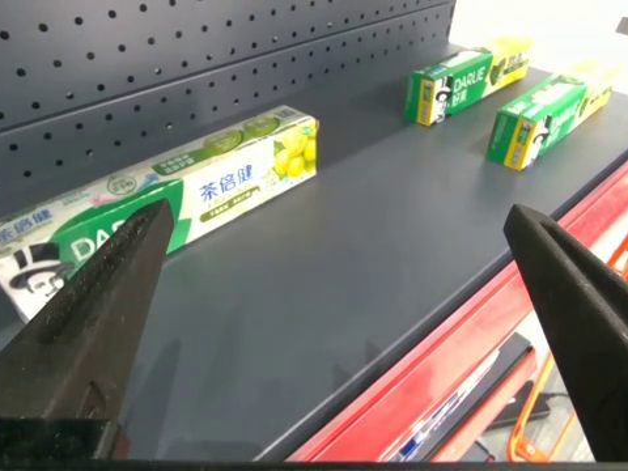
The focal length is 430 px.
Prompt: For this photo, is pixel x=344, y=254 or pixel x=305, y=340 closer to the camera?
Response: pixel x=305, y=340

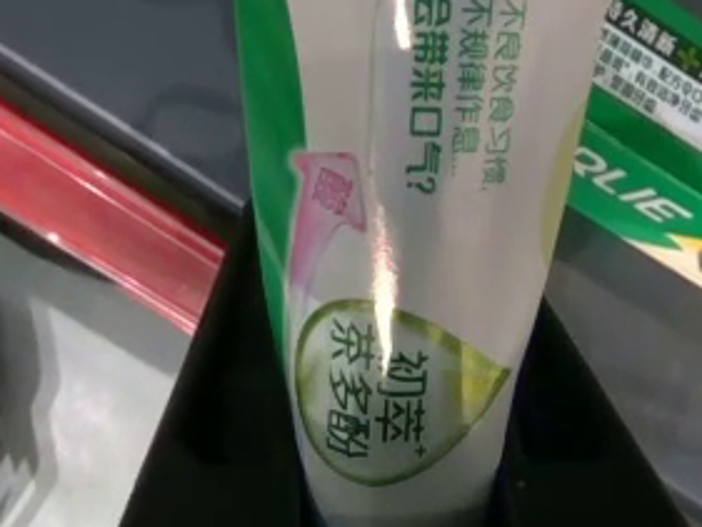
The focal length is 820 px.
Prompt: For this photo, is pixel x=106, y=435 or pixel x=88, y=73 closer to the camera?
Response: pixel x=88, y=73

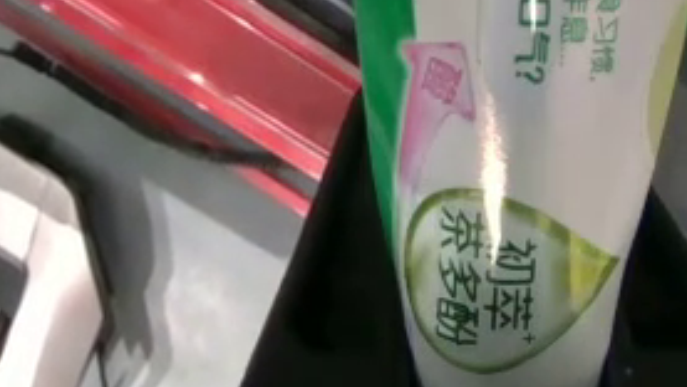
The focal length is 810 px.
Prompt: For this photo, is pixel x=435, y=16 or pixel x=50, y=83 closer to the camera?
Response: pixel x=435, y=16

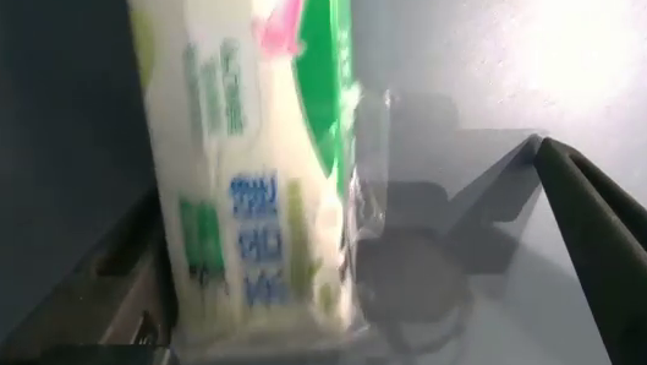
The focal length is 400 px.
Prompt: For this photo, is pixel x=184, y=11 or pixel x=146, y=163 closer to the camera?
Response: pixel x=184, y=11

